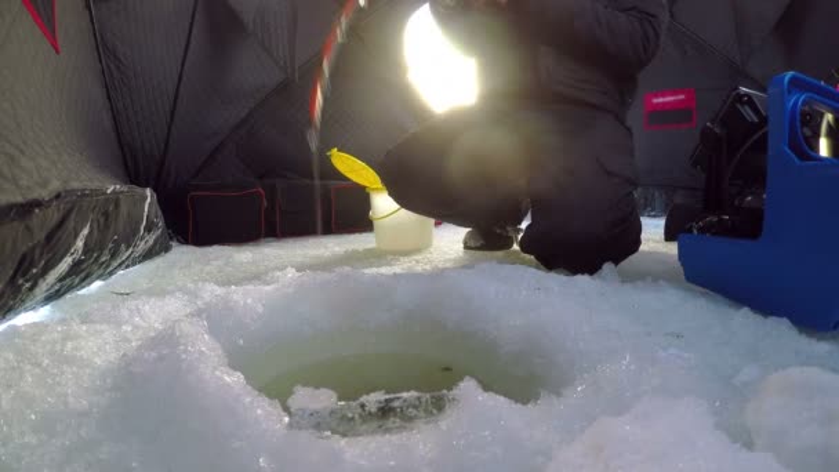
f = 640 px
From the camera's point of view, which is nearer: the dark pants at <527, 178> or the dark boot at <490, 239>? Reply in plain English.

The dark pants is closer.

